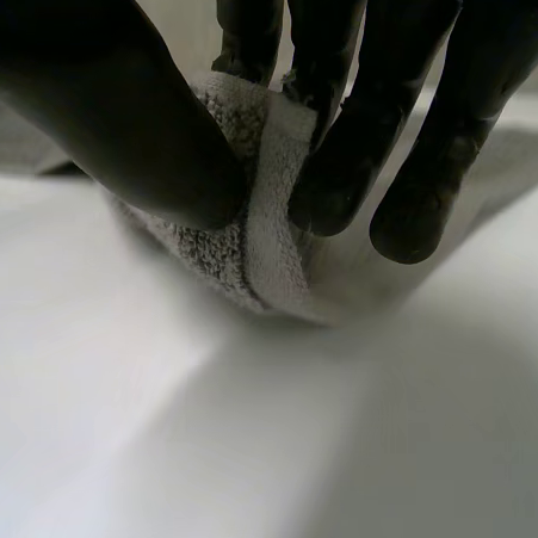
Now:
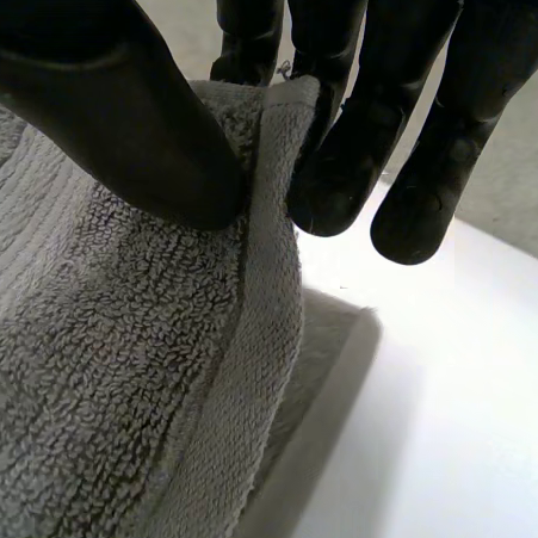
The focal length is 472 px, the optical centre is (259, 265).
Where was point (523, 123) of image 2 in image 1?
out of view
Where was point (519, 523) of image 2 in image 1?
out of view
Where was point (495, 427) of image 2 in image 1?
out of view
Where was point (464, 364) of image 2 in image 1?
out of view
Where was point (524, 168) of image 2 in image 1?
out of view
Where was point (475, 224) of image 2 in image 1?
out of view
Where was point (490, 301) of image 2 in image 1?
out of view
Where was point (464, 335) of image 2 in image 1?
out of view
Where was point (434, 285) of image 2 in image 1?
out of view
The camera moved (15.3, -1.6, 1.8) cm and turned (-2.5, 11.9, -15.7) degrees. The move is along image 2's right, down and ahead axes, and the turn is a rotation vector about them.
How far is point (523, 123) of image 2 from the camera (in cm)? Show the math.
In image 1: out of view, so can't triangulate
Depth by eye ≈ 50.6 cm
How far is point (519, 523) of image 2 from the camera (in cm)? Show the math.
In image 1: out of view, so can't triangulate
Depth by eye ≈ 20.0 cm
